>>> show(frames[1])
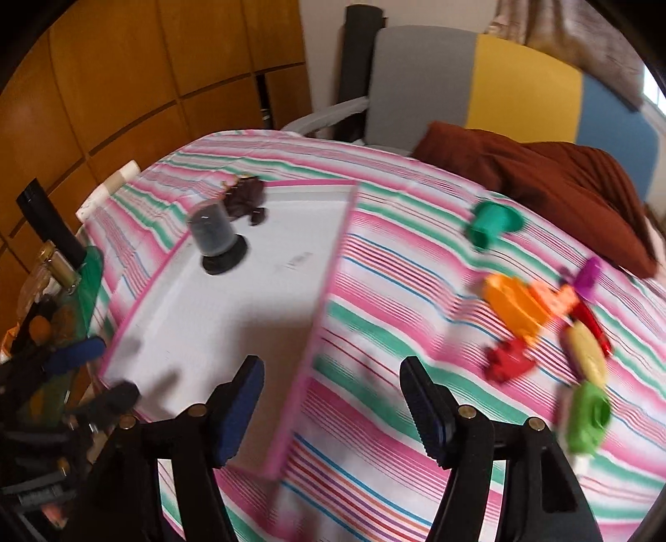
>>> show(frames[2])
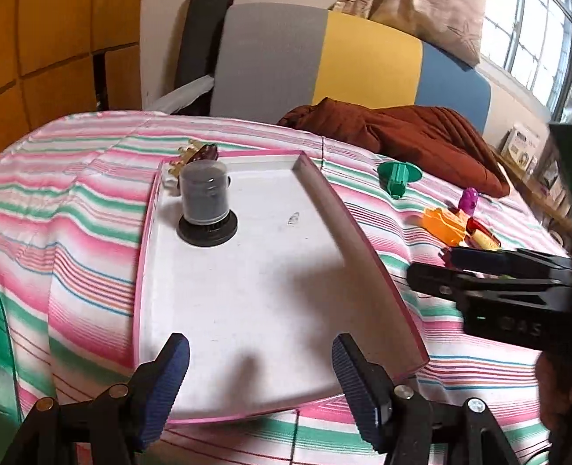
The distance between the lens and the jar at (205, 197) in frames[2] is 217 mm.
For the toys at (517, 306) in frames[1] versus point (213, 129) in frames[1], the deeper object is point (213, 129) in frames[1].
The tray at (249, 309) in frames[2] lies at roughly 197 mm from the camera.
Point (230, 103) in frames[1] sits 788 mm from the camera.
